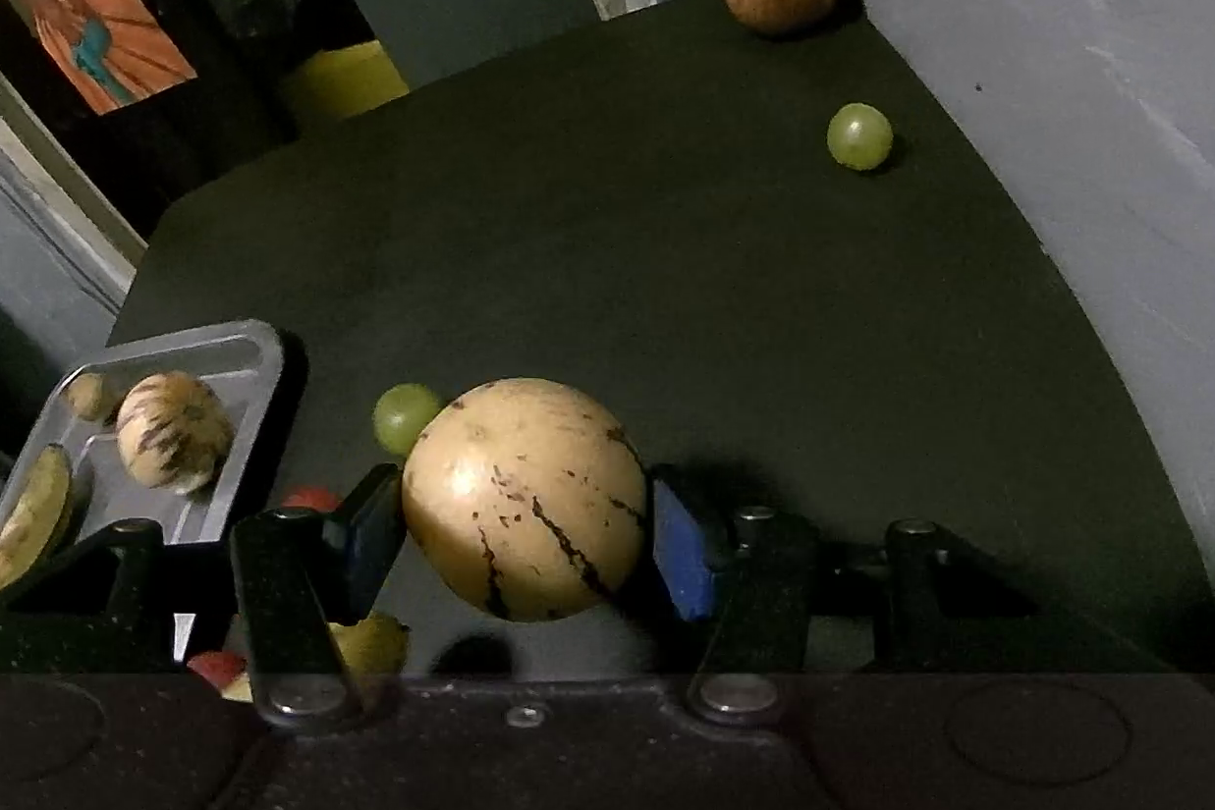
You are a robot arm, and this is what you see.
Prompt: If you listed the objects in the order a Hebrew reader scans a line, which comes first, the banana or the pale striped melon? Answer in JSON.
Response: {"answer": "the pale striped melon"}

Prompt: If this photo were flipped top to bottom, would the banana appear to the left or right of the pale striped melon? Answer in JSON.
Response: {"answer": "left"}

